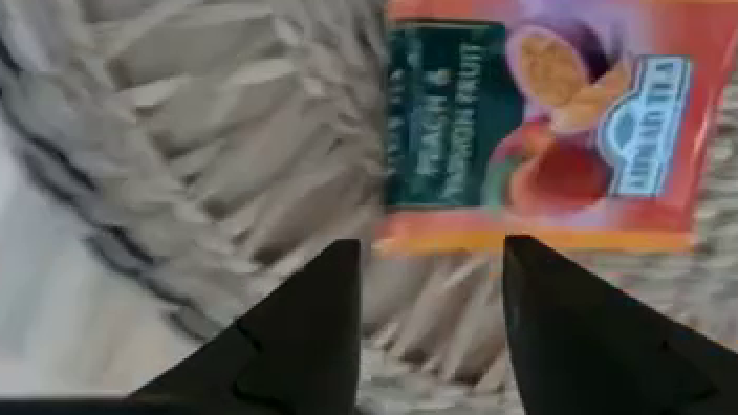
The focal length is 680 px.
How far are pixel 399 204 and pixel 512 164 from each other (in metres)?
0.026

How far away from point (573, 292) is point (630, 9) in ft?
0.250

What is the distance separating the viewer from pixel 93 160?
148 mm

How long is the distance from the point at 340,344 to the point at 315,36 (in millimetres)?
77

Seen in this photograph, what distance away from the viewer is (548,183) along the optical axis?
15.1 cm

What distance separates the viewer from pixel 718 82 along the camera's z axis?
142 millimetres

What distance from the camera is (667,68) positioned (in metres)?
0.140

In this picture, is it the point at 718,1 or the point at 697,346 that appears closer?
the point at 697,346

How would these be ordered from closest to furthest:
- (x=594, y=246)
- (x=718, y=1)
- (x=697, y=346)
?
1. (x=697, y=346)
2. (x=718, y=1)
3. (x=594, y=246)

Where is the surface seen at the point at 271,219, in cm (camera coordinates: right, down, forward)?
(-2.2, 0.2, 15.7)

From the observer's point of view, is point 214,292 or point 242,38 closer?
point 242,38

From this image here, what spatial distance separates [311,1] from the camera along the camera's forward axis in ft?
0.439

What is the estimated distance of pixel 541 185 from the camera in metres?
0.151

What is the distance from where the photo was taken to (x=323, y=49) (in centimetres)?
13.9

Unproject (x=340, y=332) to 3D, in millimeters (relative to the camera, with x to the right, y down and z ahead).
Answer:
(-3, 14, 80)

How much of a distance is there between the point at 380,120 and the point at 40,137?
7.3 centimetres

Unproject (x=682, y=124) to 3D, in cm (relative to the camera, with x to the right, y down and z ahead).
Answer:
(6.8, -1.8, 14.6)

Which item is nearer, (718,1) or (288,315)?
(288,315)

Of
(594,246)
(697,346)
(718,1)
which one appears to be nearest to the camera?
(697,346)

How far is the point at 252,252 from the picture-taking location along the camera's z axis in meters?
0.161

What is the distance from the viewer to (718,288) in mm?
174

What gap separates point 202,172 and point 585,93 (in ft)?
0.278
